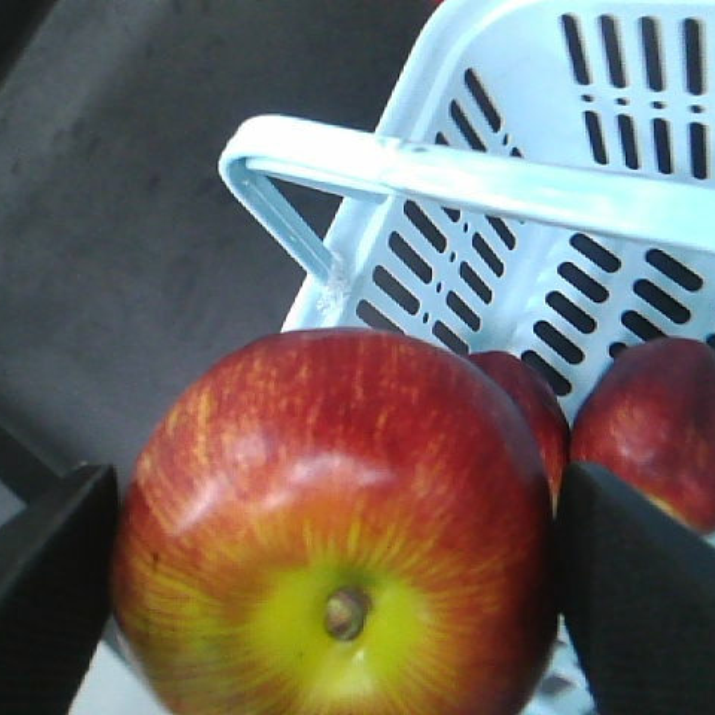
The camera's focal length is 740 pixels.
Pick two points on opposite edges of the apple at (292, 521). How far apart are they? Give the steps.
Physical size ≈ 6.2 cm
Edge pixels: (121, 521), (551, 521)
Size in the image = 551 - 121 = 430 px
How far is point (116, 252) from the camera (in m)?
0.574
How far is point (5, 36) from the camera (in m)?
0.698
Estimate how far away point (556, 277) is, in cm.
40.6
